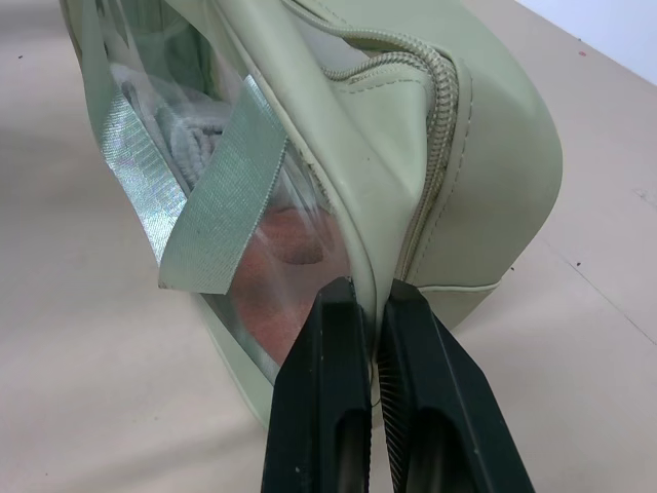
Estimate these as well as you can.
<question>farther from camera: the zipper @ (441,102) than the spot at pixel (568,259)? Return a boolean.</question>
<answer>false</answer>
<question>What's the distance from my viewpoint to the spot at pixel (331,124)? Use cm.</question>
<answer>around 8.2 cm</answer>
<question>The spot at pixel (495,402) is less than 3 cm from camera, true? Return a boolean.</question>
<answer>false</answer>
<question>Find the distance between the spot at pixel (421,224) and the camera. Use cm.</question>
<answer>around 10.5 cm</answer>
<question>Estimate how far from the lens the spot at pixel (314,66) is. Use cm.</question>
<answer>around 8.7 cm</answer>
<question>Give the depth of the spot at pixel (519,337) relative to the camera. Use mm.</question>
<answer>around 232 mm</answer>
